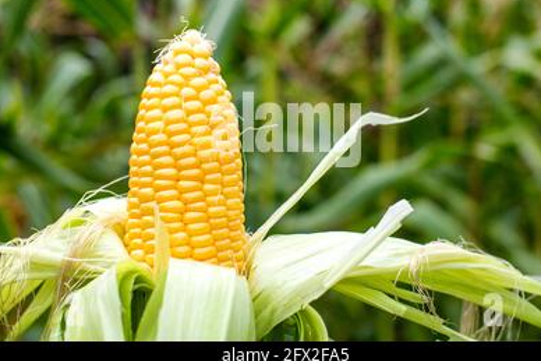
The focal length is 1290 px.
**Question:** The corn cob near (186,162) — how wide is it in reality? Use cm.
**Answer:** Around 4.5 centimetres, I'd say.

